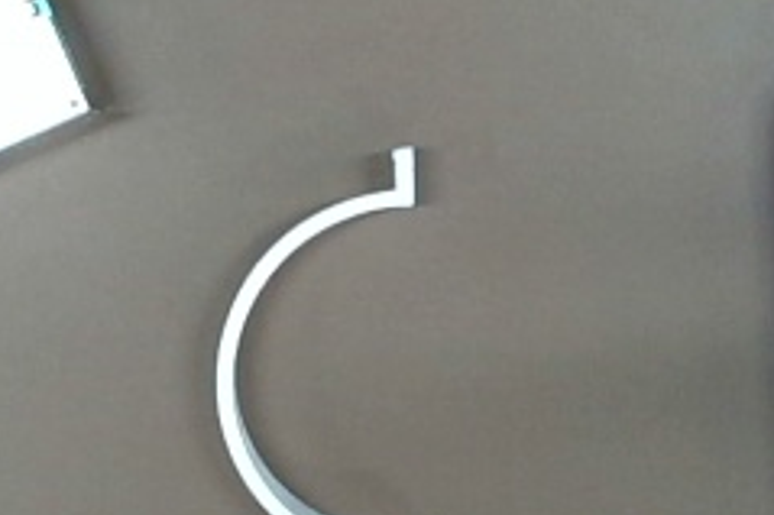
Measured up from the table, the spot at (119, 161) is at 0.0in.
